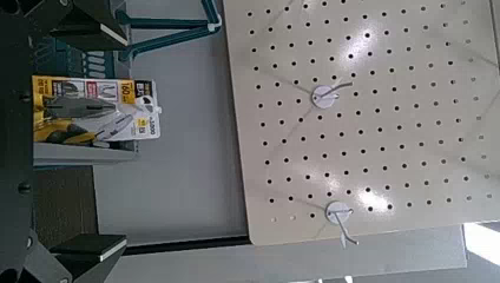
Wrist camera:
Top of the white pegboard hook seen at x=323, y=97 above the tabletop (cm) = 3.5
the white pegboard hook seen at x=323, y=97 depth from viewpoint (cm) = 38.2
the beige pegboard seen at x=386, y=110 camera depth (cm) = 38.0
